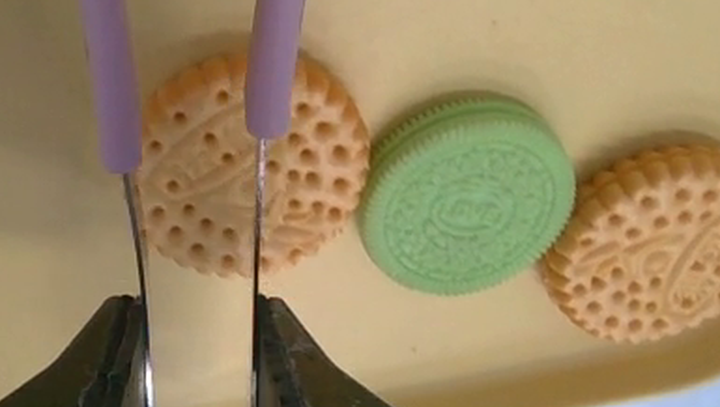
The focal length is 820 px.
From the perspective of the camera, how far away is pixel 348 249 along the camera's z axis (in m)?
0.183

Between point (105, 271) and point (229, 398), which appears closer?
point (105, 271)

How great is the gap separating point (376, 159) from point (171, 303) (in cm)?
5.8

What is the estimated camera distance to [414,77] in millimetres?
162

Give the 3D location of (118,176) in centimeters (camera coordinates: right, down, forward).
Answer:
(-4.9, -0.6, 16.0)

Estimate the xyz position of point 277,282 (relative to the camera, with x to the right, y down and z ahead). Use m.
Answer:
(-0.019, 0.018, 0.184)

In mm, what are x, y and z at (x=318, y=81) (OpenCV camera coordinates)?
(-8, -22, 150)

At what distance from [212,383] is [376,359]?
4.1 centimetres

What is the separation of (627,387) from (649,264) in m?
0.041

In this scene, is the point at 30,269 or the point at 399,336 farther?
the point at 399,336

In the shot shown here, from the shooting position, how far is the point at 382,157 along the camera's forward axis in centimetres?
16.6

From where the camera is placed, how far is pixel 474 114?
0.536 ft

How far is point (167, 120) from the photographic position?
5.69 inches

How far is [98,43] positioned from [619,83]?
10.6cm

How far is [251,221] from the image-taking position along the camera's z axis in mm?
161

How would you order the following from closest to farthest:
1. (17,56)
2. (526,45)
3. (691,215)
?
(17,56), (526,45), (691,215)

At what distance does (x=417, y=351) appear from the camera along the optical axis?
20.6 centimetres

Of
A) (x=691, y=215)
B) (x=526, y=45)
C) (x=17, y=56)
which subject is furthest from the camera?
(x=691, y=215)

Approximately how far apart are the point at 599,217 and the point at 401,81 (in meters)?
0.052

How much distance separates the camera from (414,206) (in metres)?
0.170

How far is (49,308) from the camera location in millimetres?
176

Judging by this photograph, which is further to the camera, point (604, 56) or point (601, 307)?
point (601, 307)

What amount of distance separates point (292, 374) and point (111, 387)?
23mm
